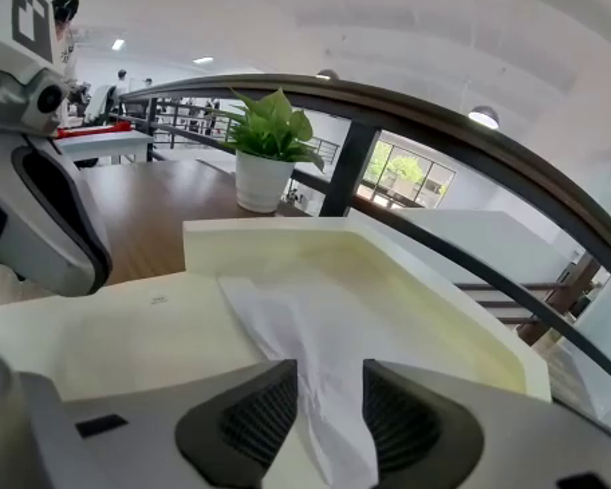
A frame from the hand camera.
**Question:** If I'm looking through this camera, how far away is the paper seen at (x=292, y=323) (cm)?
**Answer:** 17.0 cm

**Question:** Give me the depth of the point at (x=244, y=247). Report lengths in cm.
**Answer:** 19.3 cm

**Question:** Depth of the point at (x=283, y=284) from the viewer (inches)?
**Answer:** 8.2 in

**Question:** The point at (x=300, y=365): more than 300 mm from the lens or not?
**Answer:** no

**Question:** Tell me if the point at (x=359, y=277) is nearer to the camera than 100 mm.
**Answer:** no

